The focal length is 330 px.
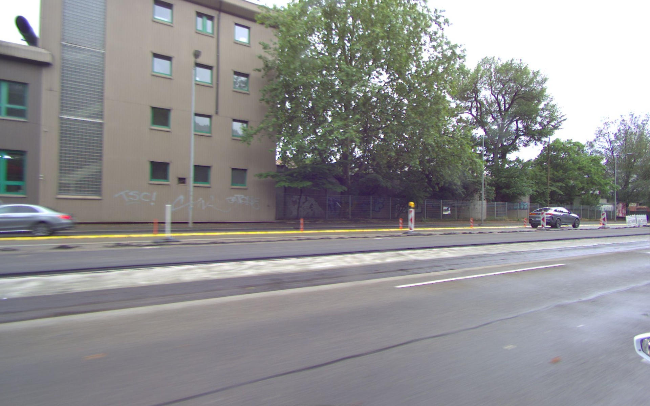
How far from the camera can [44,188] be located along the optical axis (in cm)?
2027

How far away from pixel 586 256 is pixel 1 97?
2939 centimetres

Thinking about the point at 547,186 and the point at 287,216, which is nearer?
the point at 287,216

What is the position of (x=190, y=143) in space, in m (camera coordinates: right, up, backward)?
(-8.93, 3.90, -21.71)

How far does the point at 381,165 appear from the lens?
3300cm

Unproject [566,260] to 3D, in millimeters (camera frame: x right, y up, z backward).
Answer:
(6819, -1497, -9500)

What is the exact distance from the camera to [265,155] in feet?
89.7

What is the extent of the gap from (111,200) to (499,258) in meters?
22.9

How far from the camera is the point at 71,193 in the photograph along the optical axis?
21022mm

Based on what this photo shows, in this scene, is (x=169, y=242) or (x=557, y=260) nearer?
(x=557, y=260)

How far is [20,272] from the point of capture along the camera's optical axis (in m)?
6.60

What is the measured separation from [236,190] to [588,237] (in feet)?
74.1

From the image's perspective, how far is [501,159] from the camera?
46010 millimetres

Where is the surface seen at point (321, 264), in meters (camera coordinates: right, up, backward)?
(-0.15, -1.41, -8.29)

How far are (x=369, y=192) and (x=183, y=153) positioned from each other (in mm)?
17430

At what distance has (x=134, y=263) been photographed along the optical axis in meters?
7.57

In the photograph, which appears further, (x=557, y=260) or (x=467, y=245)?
(x=467, y=245)

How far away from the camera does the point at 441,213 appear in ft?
146

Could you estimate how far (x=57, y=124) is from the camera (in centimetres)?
2065

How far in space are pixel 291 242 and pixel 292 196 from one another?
70.7ft

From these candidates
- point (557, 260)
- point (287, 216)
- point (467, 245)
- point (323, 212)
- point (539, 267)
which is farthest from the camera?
point (323, 212)

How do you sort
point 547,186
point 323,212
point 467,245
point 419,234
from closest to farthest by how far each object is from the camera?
point 467,245, point 419,234, point 323,212, point 547,186

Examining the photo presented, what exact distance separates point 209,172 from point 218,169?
726 millimetres
